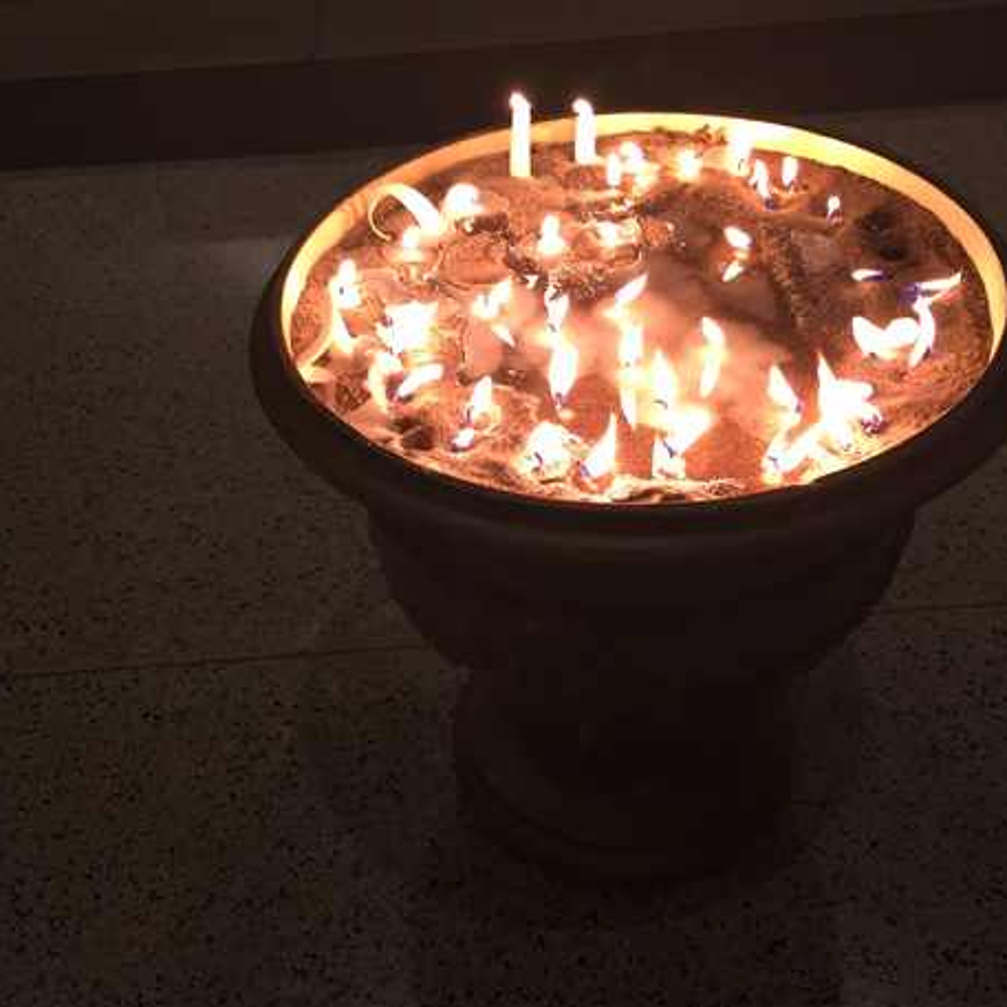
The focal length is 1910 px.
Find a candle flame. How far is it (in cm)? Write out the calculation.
Pixel: (845, 406)
Endpoints: (818, 355), (869, 432)
Apparent span = sqrt((869 - 818)^2 + (432 - 355)^2) = 92 px
True span: about 4.8 cm
Depth = focal length * true span / apparent span = 1910 * 4.8 / 92 = 99.7 cm
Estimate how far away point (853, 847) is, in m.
1.21
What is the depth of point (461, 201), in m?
1.15
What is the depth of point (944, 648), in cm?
133.0
